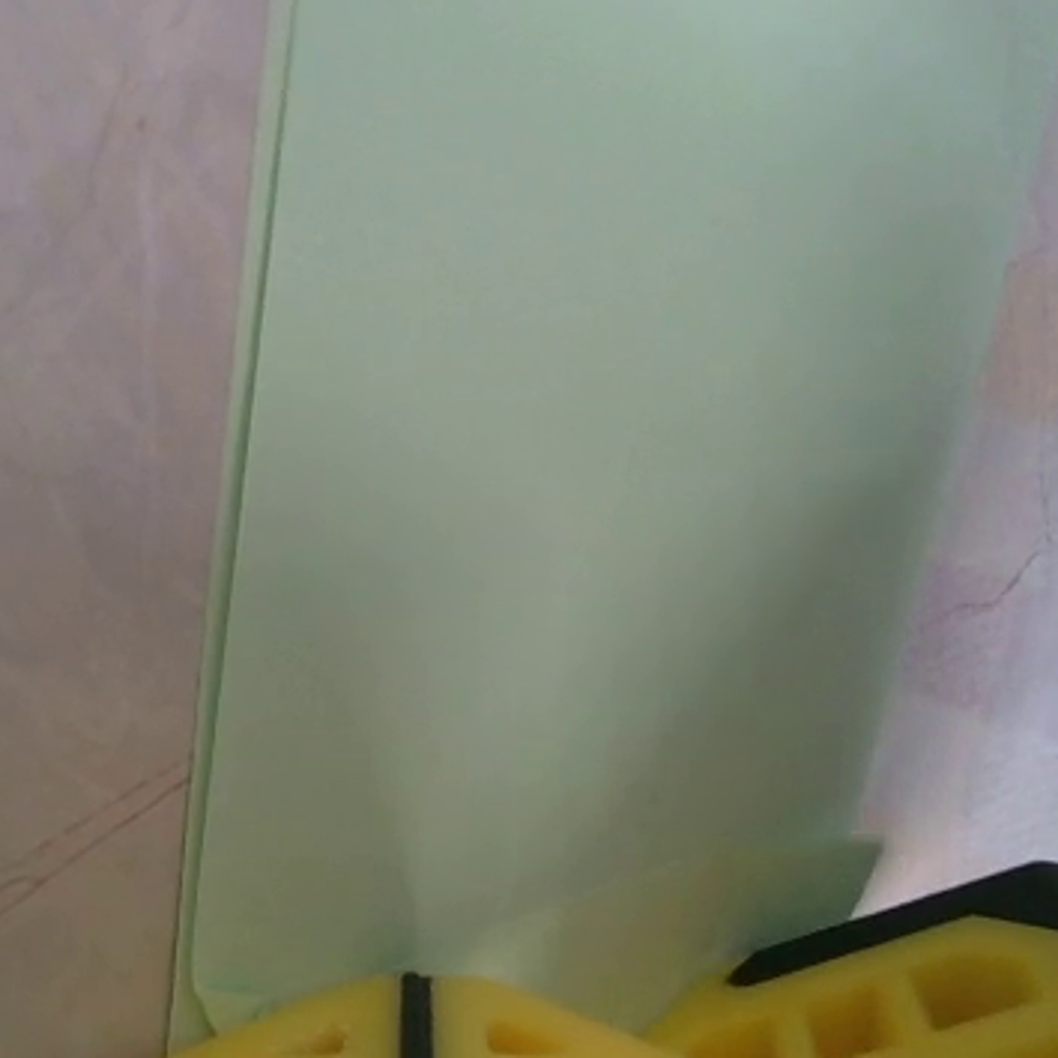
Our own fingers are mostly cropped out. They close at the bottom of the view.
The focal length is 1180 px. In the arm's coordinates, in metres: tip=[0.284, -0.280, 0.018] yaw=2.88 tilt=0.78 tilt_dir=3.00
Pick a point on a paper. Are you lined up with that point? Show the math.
Paper: at (632, 413)
Going straight down, the gripper lands at: (393, 1024)
Offset right in the image ≈ 0.024 m
Offset up in the image ≈ 0.046 m
Image right, in the arm's axes = (cos(yaw), sin(yaw)) = (cos(2.88), sin(2.88)) = (-0.966, 0.259)
Image up, in the arm's axes = (-sin(yaw), cos(yaw)) = (-0.259, -0.966)
Move = offset right × image right + offset up × image up = 0.024 × (-0.966, 0.259) + 0.046 × (-0.259, -0.966) = (-0.035, -0.038) m
New position = tip + move = (0.284, -0.280) + (-0.035, -0.038) = (0.249, -0.318) m
Distance to move = √((-0.035)² + (-0.038)²) = 0.052 m
Lined up (within 0.02 m)? 0.052 ≥ 0.02, so no
